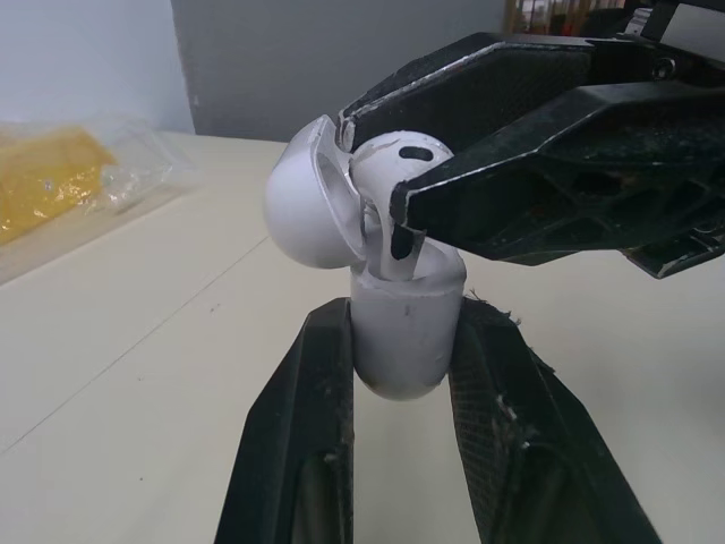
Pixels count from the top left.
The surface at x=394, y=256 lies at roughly 7.0 cm from the camera.
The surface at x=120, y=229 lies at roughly 42.0 cm from the camera.
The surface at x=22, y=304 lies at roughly 32.6 cm from the camera.
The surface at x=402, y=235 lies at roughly 6.8 cm from the camera.
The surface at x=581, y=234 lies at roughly 7.4 cm from the camera.
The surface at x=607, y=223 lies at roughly 7.4 cm from the camera.
